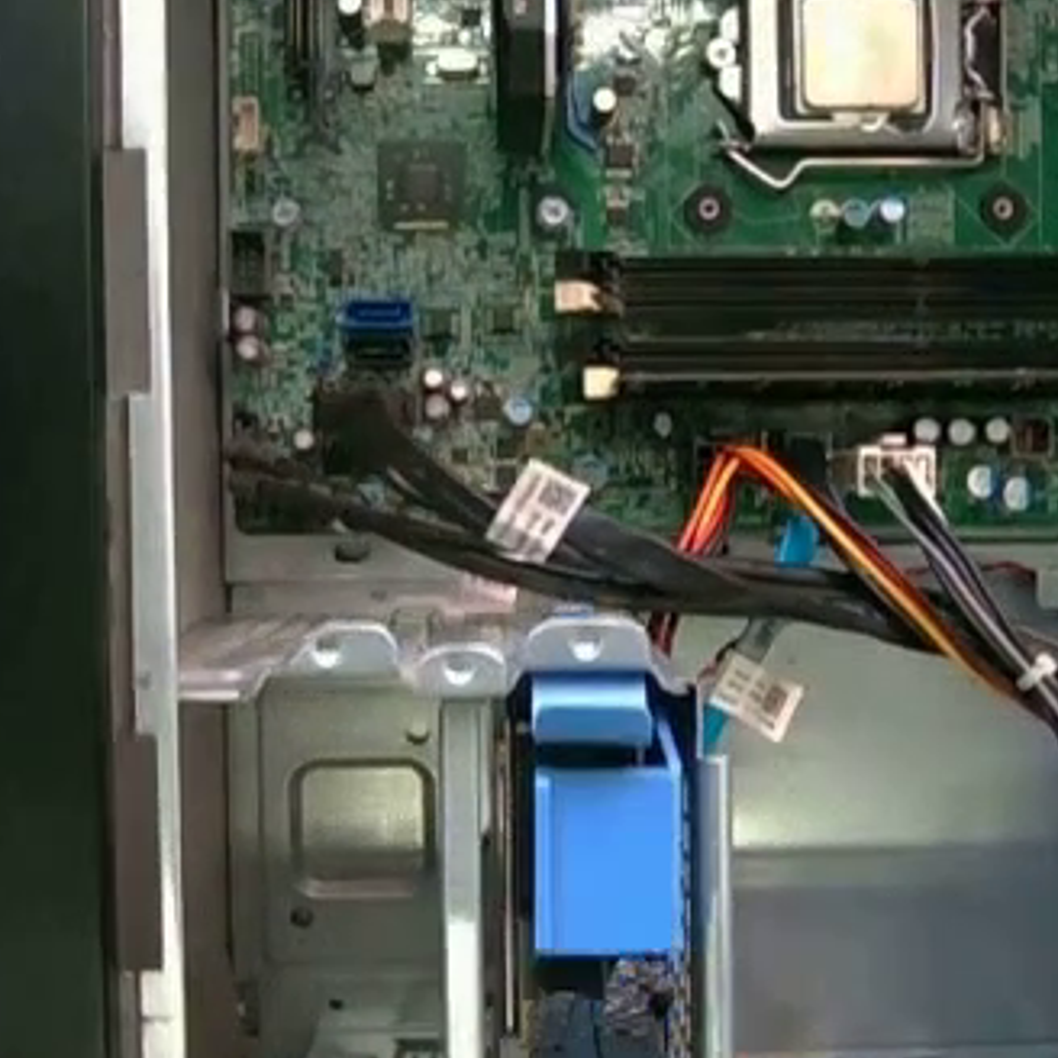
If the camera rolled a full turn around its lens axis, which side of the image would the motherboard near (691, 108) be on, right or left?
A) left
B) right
B
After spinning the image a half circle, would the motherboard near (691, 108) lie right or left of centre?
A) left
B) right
A
